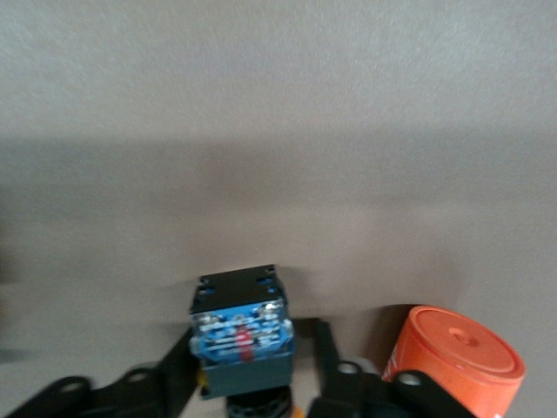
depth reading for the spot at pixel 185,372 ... 13.1 cm
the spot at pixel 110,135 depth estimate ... 11.9 cm
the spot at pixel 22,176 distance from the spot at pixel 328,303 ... 13.0 cm
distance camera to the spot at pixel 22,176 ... 12.0 cm
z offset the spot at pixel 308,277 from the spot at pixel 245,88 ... 2.6 cm
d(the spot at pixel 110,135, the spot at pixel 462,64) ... 13.2 cm
